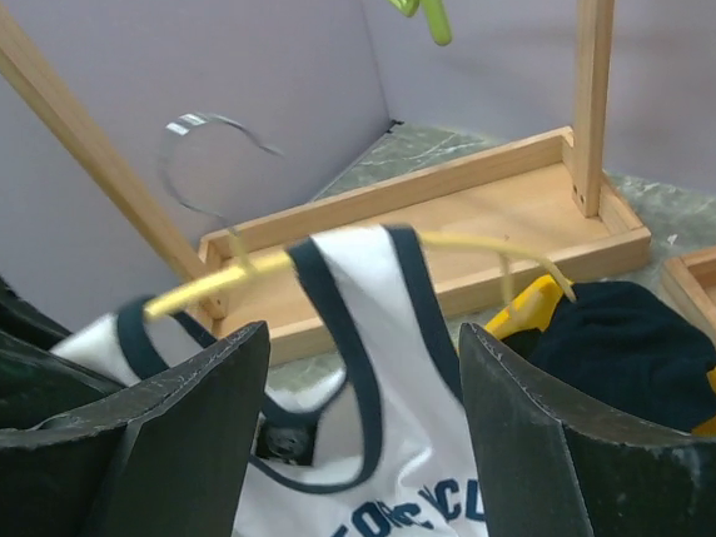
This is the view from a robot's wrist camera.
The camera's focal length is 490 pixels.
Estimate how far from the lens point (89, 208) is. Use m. 0.638 m, roughly.
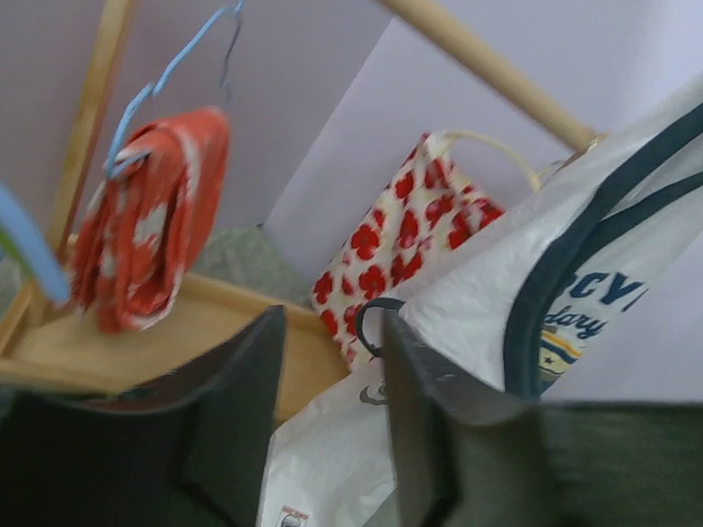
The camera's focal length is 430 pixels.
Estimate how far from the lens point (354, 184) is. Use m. 0.880 m, roughly.
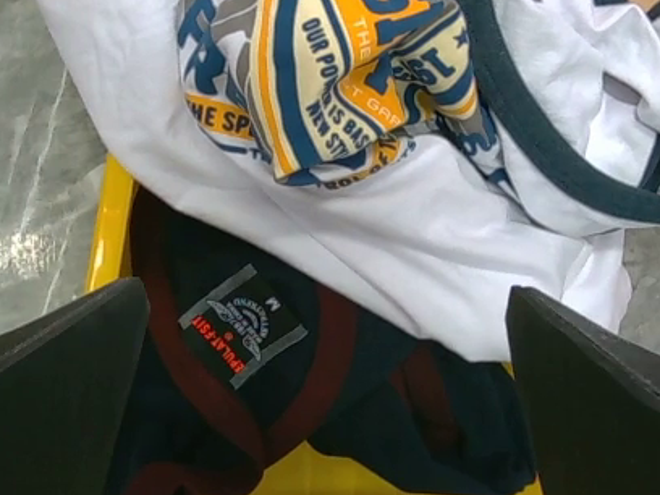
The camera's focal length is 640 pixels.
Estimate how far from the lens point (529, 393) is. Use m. 0.132 m, roughly.
